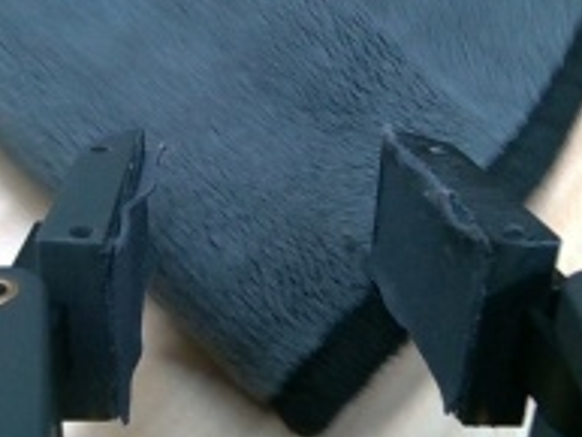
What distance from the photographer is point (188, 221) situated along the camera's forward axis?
0.127 m

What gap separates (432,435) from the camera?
130 millimetres

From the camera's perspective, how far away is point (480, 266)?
7.8cm

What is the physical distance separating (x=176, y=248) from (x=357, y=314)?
0.035 meters

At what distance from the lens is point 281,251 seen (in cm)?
12.6

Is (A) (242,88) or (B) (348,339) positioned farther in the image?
(A) (242,88)

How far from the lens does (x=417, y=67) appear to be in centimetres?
17.0

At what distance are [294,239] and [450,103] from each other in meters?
0.062

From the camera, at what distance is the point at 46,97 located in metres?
0.141

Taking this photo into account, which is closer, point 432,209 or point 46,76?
point 432,209

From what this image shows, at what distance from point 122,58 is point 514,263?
111mm

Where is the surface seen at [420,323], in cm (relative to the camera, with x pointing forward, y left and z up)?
(9.3, -1.7, -1.4)

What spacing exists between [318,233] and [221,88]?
4.7 cm

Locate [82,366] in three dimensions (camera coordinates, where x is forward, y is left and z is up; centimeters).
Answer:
(7.4, 2.4, -1.7)

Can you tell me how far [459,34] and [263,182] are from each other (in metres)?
0.077

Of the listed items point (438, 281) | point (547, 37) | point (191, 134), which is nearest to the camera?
point (438, 281)

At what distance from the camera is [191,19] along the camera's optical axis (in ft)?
0.539

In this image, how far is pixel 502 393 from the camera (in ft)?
0.272

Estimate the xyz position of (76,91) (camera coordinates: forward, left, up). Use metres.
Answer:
(0.145, 0.049, 0.029)

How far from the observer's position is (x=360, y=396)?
0.122m

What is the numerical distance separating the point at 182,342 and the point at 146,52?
0.243 feet

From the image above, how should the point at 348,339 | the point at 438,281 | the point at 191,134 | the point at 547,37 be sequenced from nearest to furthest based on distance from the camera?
1. the point at 438,281
2. the point at 348,339
3. the point at 191,134
4. the point at 547,37

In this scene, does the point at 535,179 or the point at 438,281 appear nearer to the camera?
the point at 438,281
